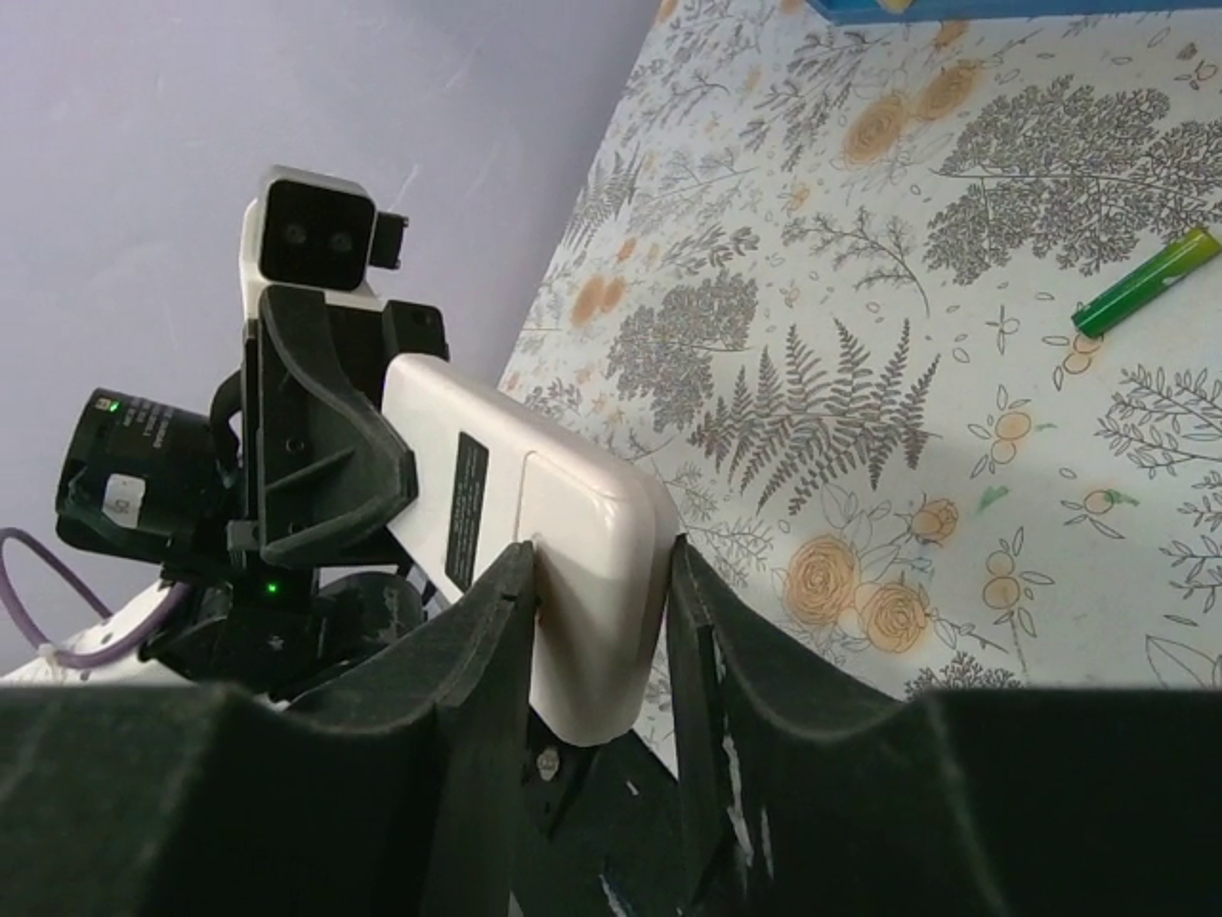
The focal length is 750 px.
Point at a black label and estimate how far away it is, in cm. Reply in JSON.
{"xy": [472, 457], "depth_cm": 17.2}
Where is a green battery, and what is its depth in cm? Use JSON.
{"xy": [1131, 287], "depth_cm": 24.1}
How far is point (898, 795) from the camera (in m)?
0.036
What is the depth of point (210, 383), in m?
0.642
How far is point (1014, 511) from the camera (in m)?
0.258
